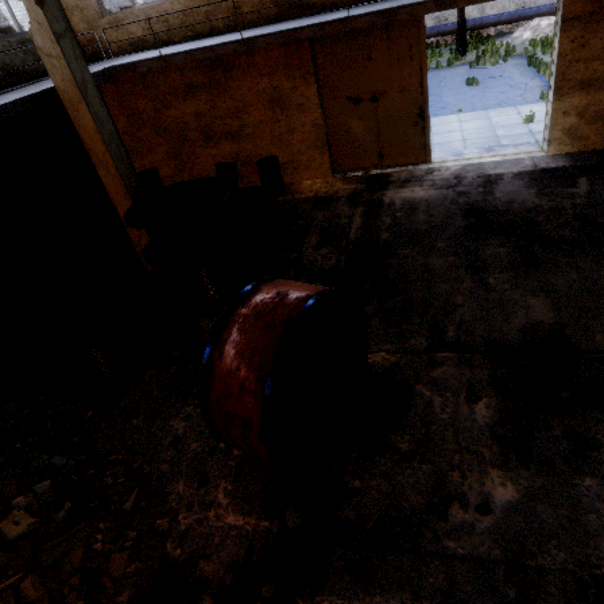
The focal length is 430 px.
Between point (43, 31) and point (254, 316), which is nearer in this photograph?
point (254, 316)

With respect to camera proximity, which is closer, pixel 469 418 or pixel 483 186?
pixel 469 418

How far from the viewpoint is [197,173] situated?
13.1m

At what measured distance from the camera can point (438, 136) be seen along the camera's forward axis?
1426 centimetres

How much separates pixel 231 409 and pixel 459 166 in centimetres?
952

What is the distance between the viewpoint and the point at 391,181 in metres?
11.2

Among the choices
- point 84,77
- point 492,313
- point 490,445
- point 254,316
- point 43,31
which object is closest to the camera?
point 254,316

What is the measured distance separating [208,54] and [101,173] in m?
3.24

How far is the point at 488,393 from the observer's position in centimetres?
551

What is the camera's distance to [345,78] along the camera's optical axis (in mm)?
10750

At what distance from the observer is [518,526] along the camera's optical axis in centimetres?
427

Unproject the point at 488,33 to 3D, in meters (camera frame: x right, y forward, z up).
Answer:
(12.46, 27.29, 17.98)

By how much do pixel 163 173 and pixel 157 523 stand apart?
35.7 feet

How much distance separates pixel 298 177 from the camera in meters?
12.5

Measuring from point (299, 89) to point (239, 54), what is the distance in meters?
1.75

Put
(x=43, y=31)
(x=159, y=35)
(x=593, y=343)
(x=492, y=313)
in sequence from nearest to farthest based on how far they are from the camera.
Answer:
(x=593, y=343) < (x=492, y=313) < (x=43, y=31) < (x=159, y=35)

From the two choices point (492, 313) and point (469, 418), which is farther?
point (492, 313)

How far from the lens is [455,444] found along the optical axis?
507 cm

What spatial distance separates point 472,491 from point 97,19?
13296 mm

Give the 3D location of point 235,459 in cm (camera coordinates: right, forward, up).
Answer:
(-83, 559, -195)

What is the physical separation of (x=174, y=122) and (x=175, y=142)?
23.6 inches

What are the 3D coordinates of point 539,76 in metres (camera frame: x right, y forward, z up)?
(10.18, 17.54, 9.69)

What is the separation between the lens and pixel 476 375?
5761 mm
